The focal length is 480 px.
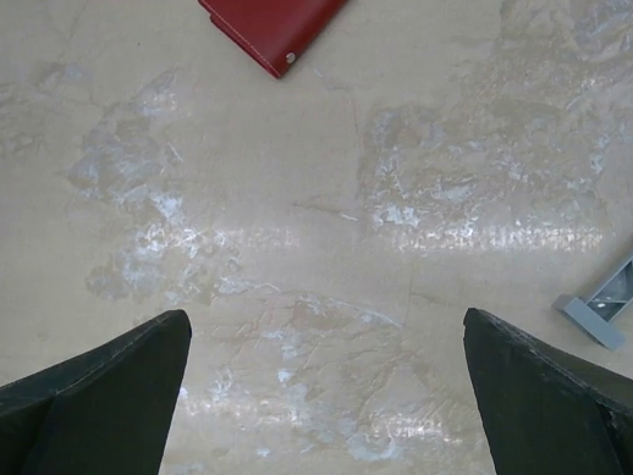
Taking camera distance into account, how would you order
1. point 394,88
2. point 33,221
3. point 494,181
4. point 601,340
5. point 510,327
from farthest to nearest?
point 33,221 > point 394,88 > point 494,181 > point 601,340 > point 510,327

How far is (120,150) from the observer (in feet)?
1.179

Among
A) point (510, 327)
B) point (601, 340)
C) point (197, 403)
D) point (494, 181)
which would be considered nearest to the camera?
point (510, 327)

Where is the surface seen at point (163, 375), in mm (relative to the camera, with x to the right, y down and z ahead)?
(-41, 37, 127)

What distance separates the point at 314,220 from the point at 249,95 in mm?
98

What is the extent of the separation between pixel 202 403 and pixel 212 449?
32mm

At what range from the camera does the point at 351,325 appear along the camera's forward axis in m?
0.303

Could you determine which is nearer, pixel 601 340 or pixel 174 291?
pixel 601 340

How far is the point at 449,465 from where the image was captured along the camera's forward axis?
281mm

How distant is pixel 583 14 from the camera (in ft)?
0.921

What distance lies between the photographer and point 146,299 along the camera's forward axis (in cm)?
34.5

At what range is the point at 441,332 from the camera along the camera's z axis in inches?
11.33

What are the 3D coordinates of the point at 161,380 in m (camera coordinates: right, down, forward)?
(-0.041, 0.038, 0.125)

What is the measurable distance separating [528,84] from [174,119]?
23.6 cm

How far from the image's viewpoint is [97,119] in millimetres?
367

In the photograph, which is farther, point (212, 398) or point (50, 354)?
point (50, 354)

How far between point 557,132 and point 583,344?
0.407 feet

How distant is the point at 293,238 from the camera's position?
1.043 feet

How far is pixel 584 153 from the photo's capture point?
274 millimetres

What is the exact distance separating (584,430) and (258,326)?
0.848 ft

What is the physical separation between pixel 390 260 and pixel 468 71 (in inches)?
4.93

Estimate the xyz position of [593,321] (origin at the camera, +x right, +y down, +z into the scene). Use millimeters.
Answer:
(141, 43, 238)

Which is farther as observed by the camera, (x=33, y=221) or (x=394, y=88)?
(x=33, y=221)
